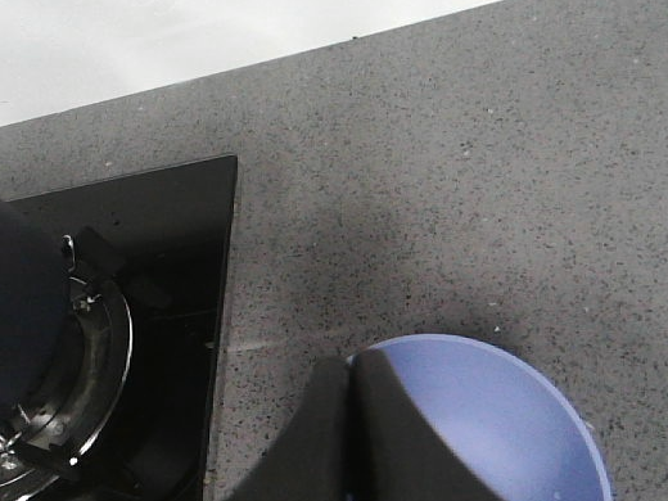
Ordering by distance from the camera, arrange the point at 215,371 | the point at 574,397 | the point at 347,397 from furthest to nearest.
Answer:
the point at 215,371 → the point at 574,397 → the point at 347,397

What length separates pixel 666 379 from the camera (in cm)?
32.9

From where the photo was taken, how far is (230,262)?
460 millimetres

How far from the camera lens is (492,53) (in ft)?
1.577

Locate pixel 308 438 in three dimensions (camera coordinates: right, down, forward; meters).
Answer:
(-0.003, 0.025, 0.084)

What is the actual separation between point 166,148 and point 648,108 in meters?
0.376

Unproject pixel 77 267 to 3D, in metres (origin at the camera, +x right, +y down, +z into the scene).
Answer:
(-0.176, 0.012, 0.443)

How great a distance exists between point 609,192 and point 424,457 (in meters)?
0.359

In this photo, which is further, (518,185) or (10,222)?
(518,185)

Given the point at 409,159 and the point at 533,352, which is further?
the point at 409,159

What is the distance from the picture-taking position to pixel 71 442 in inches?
16.08

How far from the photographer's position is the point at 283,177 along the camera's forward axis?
0.486 meters

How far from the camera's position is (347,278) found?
1.383 ft

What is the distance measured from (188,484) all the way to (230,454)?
0.096 ft

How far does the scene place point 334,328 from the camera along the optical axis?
40.6 cm

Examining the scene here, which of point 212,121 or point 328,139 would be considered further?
point 212,121

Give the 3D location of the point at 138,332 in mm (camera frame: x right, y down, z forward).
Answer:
(-137, 57, 449)

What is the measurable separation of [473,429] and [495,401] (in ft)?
0.087

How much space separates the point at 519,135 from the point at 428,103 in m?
0.078

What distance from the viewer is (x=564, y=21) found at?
1.554 feet

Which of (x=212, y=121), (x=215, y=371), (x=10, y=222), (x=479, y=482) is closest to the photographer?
(x=479, y=482)

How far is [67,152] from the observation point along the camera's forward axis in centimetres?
58.0

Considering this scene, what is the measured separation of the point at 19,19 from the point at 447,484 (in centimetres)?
56.7
